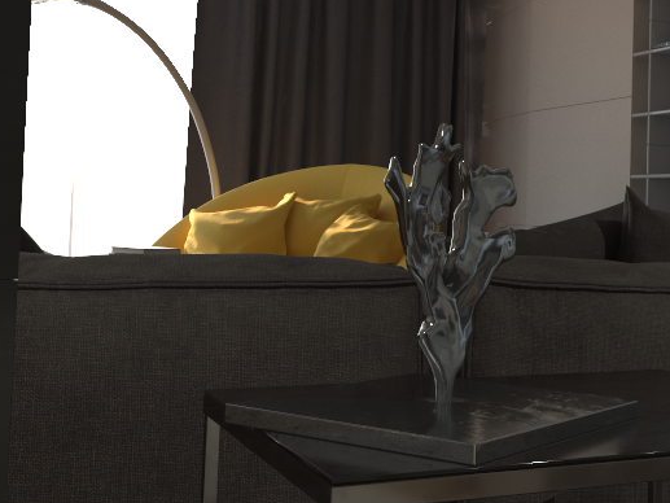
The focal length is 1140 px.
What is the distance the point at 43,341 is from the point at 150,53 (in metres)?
5.99

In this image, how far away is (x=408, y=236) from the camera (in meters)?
1.08

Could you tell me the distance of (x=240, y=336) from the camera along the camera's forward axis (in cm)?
154

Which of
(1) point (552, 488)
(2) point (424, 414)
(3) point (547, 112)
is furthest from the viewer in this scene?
(3) point (547, 112)

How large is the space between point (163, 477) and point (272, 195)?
4.66 m

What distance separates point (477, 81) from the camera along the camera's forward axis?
7873 millimetres

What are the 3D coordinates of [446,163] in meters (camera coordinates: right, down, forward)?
(0.11, -0.09, 1.12)

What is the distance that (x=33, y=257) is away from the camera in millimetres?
1618

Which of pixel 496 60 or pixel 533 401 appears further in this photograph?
pixel 496 60

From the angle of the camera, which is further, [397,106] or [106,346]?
[397,106]

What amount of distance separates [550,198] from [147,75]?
2625mm

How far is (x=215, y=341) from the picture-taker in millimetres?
1530

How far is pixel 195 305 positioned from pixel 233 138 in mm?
5703

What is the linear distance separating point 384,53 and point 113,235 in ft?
6.71

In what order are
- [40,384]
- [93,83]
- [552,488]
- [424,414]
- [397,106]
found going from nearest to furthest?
1. [552,488]
2. [424,414]
3. [40,384]
4. [93,83]
5. [397,106]

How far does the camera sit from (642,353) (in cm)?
161

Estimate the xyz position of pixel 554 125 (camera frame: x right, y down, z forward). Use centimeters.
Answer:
(127, -73, 655)

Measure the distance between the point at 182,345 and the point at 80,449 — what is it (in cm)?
17

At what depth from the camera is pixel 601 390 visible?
1.30 metres

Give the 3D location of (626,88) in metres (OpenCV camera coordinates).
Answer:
(1.52, -0.85, 5.80)

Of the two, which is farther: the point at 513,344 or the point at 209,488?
the point at 513,344

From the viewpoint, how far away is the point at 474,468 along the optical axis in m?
0.92

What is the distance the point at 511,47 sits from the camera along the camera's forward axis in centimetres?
724
